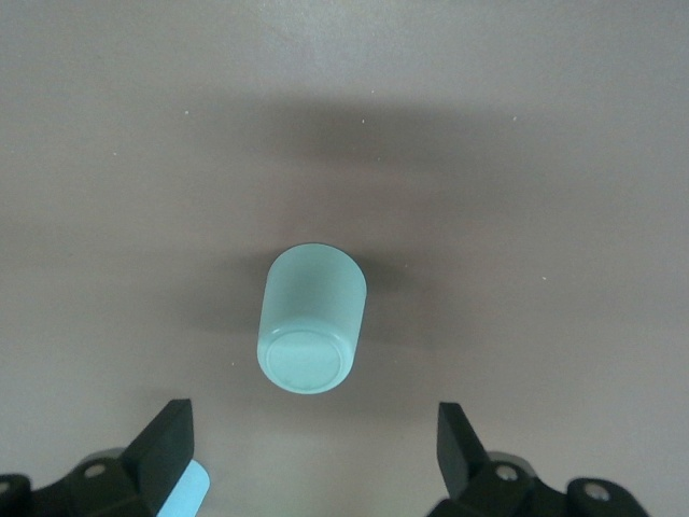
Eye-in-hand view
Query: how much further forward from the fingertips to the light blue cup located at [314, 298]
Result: Around 8.8cm forward.
